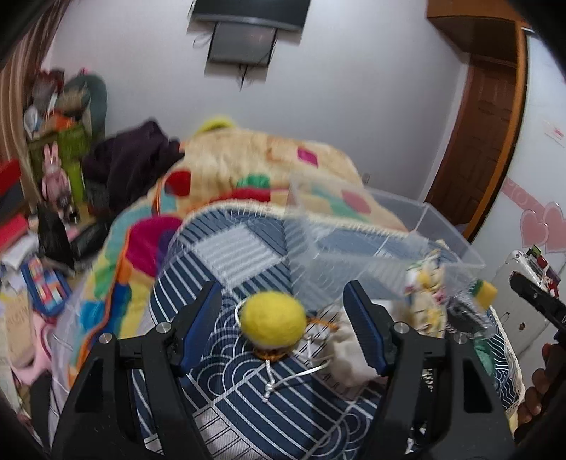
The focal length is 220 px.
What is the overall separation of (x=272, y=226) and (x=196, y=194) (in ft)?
1.174

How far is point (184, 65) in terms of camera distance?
3.315 ft

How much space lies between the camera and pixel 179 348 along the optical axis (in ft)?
0.199

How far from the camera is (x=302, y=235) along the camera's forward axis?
17.5cm

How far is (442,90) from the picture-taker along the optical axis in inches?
53.81

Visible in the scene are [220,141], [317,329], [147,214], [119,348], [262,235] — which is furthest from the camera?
[220,141]

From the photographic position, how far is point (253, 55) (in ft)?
3.349

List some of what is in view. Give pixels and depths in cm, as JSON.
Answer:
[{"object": "yellow felt ball", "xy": [272, 318], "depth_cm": 13.4}]

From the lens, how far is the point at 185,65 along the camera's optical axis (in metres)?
1.011

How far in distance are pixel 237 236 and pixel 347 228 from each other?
17.4 centimetres

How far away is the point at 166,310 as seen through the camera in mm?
157

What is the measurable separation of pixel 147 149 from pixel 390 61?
5.913ft

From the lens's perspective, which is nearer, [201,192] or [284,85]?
[201,192]

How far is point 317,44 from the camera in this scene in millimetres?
1082

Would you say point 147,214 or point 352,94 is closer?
point 147,214

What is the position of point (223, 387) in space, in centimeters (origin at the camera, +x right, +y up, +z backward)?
(-4.2, -10.9, -11.7)

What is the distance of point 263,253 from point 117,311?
0.265 m

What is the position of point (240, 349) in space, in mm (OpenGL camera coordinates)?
(-33, -92, -145)
